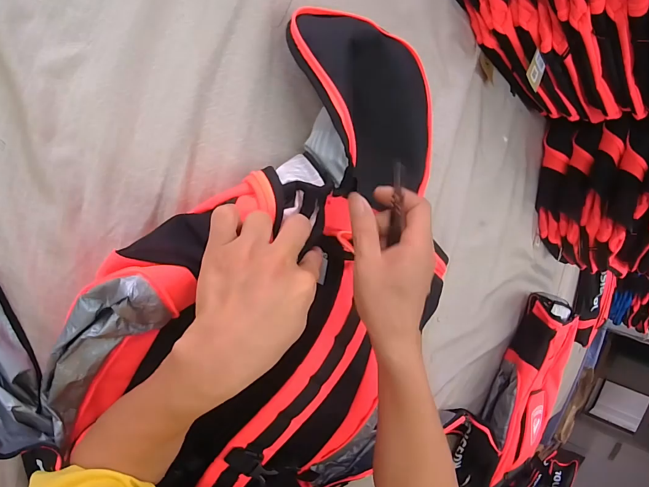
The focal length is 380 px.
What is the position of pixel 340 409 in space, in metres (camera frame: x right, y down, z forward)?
(0.026, 0.214, 0.454)

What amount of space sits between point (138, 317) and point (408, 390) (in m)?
0.24

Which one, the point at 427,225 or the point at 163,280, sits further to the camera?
the point at 427,225

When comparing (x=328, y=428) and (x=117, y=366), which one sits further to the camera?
(x=328, y=428)

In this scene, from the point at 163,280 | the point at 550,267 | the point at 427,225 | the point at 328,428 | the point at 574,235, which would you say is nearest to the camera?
the point at 163,280

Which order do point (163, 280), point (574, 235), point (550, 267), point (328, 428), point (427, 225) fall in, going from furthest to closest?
1. point (550, 267)
2. point (574, 235)
3. point (328, 428)
4. point (427, 225)
5. point (163, 280)

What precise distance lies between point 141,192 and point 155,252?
9.3 cm

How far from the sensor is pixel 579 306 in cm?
123.7

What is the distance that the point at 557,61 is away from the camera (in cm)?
52.7

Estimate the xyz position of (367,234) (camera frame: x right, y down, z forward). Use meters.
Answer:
(0.037, -0.007, 0.321)

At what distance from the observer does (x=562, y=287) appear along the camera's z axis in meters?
1.09

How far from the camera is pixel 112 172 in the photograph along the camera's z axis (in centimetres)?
32.1

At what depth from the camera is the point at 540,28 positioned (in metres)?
0.49

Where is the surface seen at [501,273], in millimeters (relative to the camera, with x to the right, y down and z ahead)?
(403, 71, 786)

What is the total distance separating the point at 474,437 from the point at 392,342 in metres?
0.72

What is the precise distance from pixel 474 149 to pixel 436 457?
0.51m

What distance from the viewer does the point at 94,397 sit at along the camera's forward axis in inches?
12.96

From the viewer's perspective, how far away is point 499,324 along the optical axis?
832 millimetres

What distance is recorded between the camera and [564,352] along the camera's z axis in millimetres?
1014

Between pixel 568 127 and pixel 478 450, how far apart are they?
83.5 centimetres

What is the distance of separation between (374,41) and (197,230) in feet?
0.96

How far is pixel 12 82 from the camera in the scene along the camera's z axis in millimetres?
232
